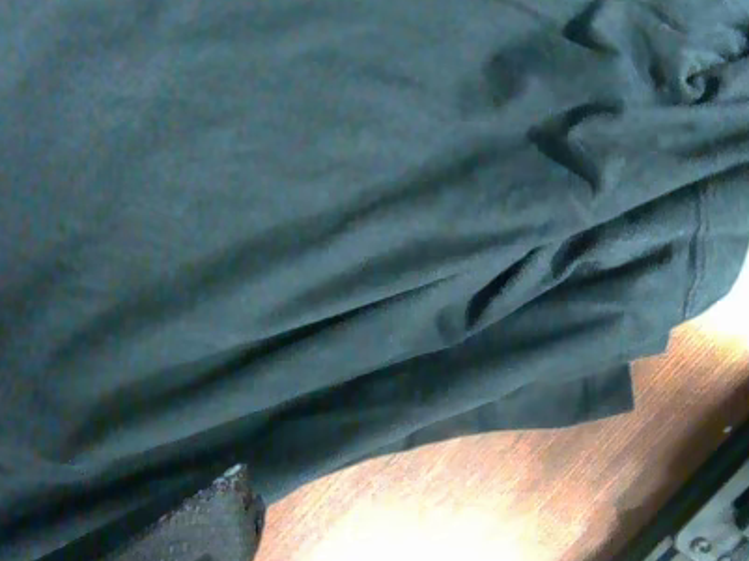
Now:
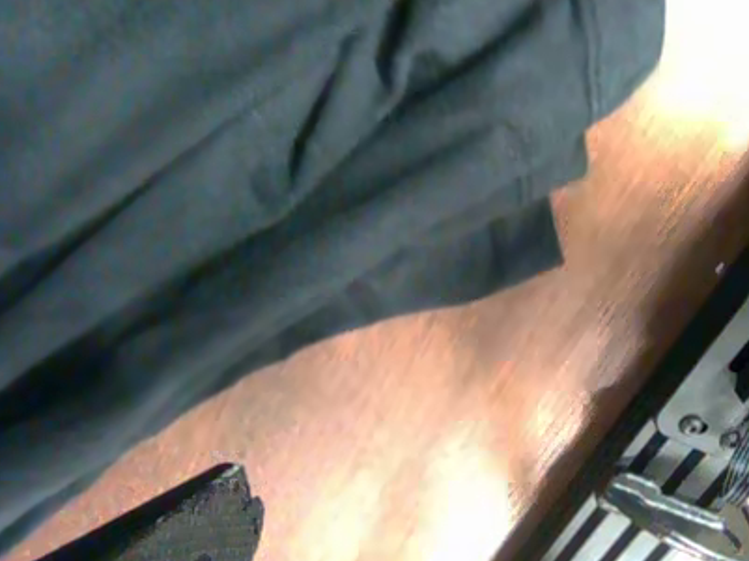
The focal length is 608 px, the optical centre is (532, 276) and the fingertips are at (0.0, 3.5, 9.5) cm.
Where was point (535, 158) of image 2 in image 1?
[646, 339]
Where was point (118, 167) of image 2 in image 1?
[353, 291]
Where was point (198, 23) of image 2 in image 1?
[449, 214]
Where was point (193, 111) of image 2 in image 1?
[426, 266]
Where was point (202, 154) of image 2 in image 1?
[417, 293]
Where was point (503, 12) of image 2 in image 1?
[648, 249]
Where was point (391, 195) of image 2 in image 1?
[552, 345]
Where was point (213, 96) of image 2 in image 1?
[447, 260]
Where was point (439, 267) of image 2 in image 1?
[543, 400]
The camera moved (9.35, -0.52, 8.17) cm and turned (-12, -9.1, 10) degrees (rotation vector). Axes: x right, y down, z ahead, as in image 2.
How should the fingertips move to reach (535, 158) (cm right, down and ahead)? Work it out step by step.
Match in image 1: (646, 339)
Lens distortion: small
Corrected for the turn = (646, 339) rotated by (12, 9.1, -10) degrees = (749, 181)
Parallax in x = 749 - 535 = 214 px
Pixels from centre = 749 - 532 = 217 px
Depth = (focal length * move right - pixels from centre * move ahead) / parallax = (608 * 9.35 - 217 * 8.17) / 214 = (5684.8 - 1772.89) / 214 = 3911.91 / 214 = 18.3 cm
Right of the camera = (x - centre x) * depth / focal length = (535 - 532) * 18.3 / 608 = 0.1 cm
Down from the camera = (y - centre y) * depth / focal length = (158 - 276) * 18.3 / 608 = -3.6 cm
From the fingertips = (right, down, depth) - fingertips = (0.1, -3.6, 18.3) - (0.0, 3.5, 9.5) = (0.1, -7.1, 8.8) cm
If I closed now, would that point be between the fingertips? no
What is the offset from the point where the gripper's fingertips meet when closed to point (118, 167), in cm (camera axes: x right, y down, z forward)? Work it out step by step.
Match in image 1: (353, 291)
Lens distortion: small
Corrected for the turn = (353, 291) rotated by (12, 9.1, -10) degrees = (447, 187)
Parallax in x = 447 - 118 = 329 px
Pixels from centre = 447 - 532 = -85 px
Depth = (focal length * move right - pixels from centre * move ahead) / parallax = (608 * 9.35 - (-85) * 8.17) / 329 = (5684.8 - (-694.45)) / 329 = 6379.25 / 329 = 19.4 cm
Right of the camera ~ -13.4 cm
Down from the camera ~ -3.5 cm
From the fingertips = (right, down, depth) - fingertips = (-13.4, -3.5, 19.4) - (0.0, 3.5, 9.5) = (-13.4, -7.0, 9.9) cm
If I closed now, would that point be between the fingertips? no
